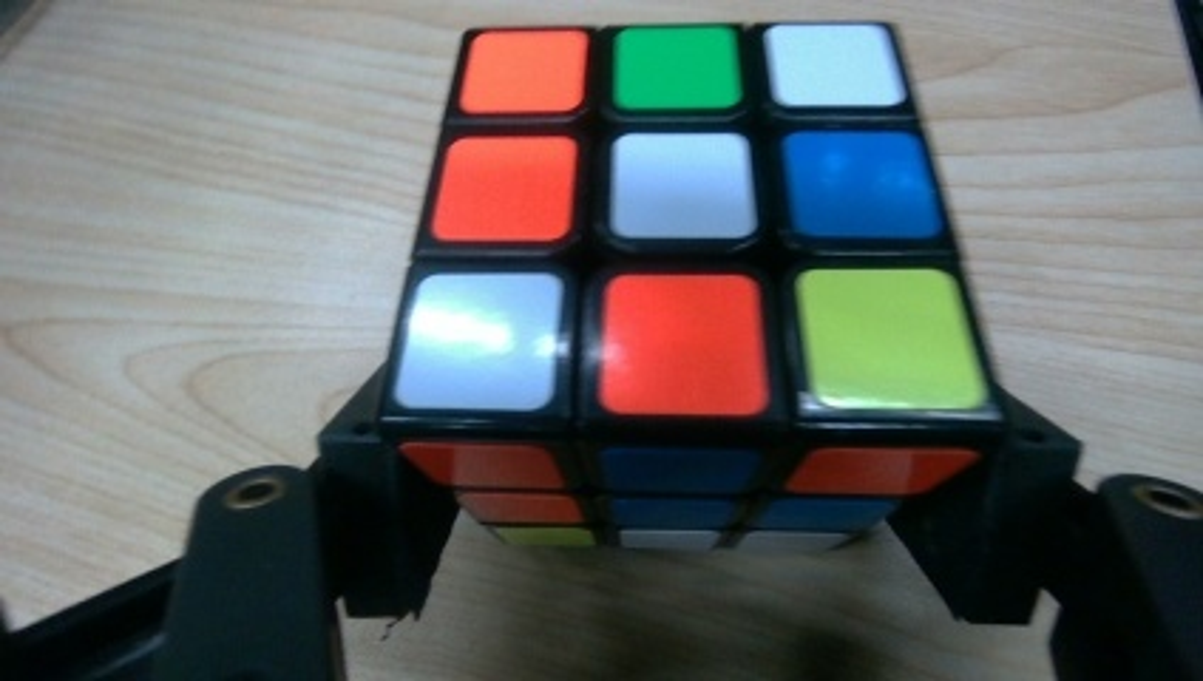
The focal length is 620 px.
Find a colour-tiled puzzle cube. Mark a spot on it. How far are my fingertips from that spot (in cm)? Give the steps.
Where the fingertips would meet: at (649, 376), depth ≈ 11.2 cm
Colour-tiled puzzle cube: at (690, 364), depth ≈ 5.4 cm
Forward = object depth − fingertip depth = 5.4 − 11.2 = -5.8 cm
Right of the fingertips ≈ -0.1 cm
Down from the fingertips ≈ -0.4 cm
Distance = √(forward² + right² + down²) = √((-5.8)² + (-0.1)² + (-0.4)²) = 5.8 cm
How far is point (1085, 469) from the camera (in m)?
0.105
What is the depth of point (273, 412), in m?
0.119
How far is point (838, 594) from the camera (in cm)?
9.8
